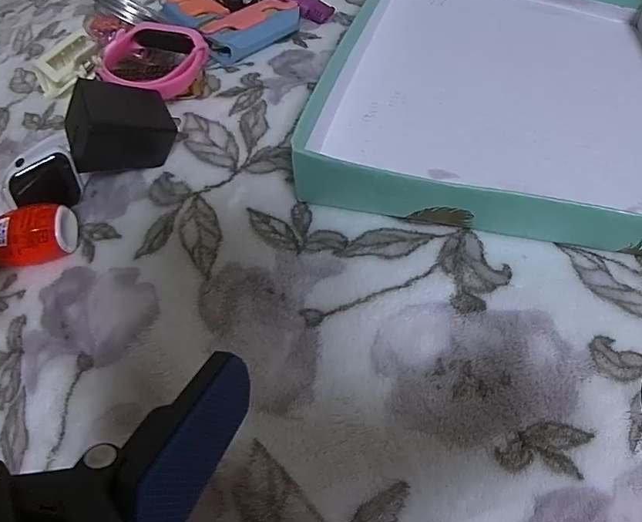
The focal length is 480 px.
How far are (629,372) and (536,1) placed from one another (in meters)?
0.343

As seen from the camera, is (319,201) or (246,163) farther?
(246,163)

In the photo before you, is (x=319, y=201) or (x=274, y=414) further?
(x=319, y=201)

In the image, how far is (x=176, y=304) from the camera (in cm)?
18.7

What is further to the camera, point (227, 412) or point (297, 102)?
point (297, 102)

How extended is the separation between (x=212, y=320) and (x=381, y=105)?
0.150 metres

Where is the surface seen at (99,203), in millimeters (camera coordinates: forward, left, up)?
(225, 116, 26)

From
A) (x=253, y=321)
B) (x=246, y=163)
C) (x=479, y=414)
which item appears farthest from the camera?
(x=246, y=163)

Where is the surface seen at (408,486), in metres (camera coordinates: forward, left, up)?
(0.140, -0.024, -0.073)

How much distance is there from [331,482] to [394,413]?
0.107ft

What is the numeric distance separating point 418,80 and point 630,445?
0.740 ft

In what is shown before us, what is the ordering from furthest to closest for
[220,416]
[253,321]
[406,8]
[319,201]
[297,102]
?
1. [406,8]
2. [297,102]
3. [319,201]
4. [253,321]
5. [220,416]

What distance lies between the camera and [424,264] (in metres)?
0.191

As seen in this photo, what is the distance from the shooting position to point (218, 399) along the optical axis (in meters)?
0.098

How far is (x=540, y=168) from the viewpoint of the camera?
0.216 meters

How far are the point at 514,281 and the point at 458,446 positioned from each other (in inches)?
2.89

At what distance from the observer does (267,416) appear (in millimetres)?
158

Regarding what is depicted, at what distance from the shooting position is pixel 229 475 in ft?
0.479

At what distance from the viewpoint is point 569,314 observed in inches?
6.69

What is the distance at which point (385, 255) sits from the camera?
0.641 ft

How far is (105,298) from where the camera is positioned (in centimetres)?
19.0

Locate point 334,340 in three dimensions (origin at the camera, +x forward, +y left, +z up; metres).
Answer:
(0.174, -0.005, -0.029)

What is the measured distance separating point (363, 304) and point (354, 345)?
0.060 feet
